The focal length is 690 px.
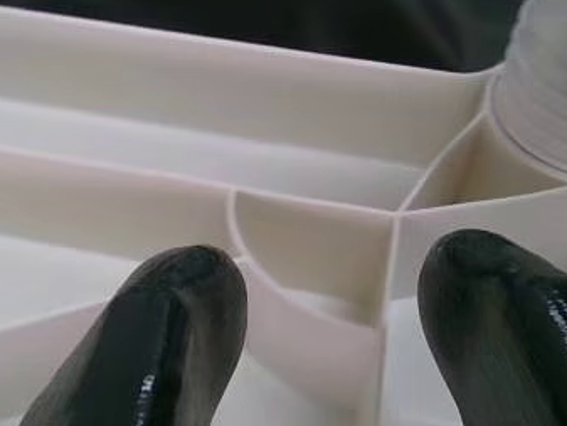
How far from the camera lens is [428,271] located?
0.328 feet

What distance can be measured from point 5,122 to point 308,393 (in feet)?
0.448

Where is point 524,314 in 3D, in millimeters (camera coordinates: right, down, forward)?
(25, 11, 73)

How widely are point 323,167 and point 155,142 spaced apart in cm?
5.6

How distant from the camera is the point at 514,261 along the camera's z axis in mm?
83

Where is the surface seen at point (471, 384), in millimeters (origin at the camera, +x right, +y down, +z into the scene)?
(23, 21, 82)

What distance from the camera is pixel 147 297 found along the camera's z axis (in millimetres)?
72

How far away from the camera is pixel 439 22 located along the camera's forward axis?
31.5 cm

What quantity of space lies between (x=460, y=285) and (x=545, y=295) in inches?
0.56

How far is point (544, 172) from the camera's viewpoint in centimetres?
17.6

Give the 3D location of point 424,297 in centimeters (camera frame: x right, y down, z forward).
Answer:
(2.1, 1.3, 10.2)

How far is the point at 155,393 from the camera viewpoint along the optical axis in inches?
2.50

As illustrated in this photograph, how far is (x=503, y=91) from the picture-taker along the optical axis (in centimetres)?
17.9

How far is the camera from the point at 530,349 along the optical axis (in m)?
0.069

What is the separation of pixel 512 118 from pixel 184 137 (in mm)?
104

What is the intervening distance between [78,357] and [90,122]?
17.1 cm

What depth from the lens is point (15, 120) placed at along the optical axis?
0.223m

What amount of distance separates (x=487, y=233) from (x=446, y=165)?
10.5 cm
